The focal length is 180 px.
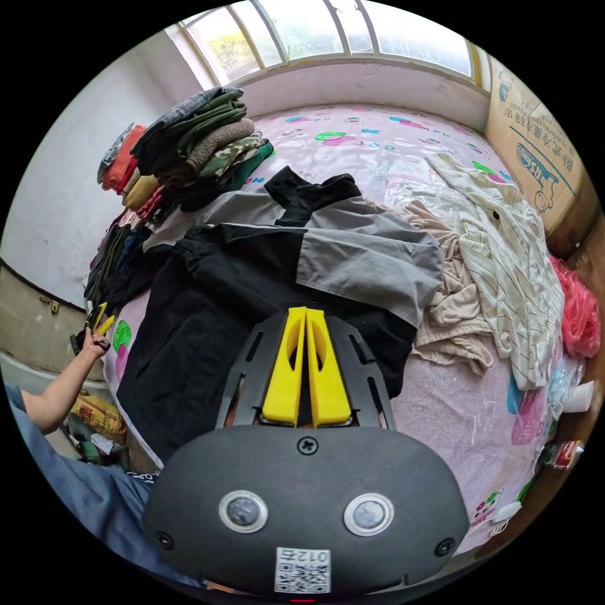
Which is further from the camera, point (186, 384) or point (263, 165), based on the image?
point (263, 165)

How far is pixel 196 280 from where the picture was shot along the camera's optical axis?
1.264 ft

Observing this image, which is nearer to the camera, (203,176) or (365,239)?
(365,239)

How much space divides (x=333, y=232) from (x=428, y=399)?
34.9 cm

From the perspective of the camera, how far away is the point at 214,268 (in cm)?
38.0

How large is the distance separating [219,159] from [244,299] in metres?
0.476

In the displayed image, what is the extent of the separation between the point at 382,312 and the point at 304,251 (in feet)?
0.573

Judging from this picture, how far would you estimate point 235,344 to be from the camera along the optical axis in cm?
32.8

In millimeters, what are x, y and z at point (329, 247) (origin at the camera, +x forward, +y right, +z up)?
(299, 45, 106)

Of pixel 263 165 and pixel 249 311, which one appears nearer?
pixel 249 311

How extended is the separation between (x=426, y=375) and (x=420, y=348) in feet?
0.164

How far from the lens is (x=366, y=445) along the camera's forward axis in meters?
0.043

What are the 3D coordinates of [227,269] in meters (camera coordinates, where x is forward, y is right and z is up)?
(0.376, -0.174, 0.087)

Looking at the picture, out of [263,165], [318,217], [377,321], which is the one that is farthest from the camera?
[263,165]

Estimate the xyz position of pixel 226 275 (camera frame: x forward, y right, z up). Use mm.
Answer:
(368, -173, 72)

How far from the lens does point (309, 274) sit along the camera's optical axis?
31.6 cm

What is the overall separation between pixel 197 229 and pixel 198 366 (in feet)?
1.235

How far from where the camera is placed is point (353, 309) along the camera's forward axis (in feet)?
0.952

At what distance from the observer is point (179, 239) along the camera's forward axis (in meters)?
0.483

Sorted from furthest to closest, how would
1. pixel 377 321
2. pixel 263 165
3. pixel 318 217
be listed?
pixel 263 165, pixel 318 217, pixel 377 321

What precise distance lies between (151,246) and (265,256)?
0.503 metres

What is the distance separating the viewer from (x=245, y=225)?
39.3 cm

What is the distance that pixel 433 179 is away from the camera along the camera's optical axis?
1.286 ft
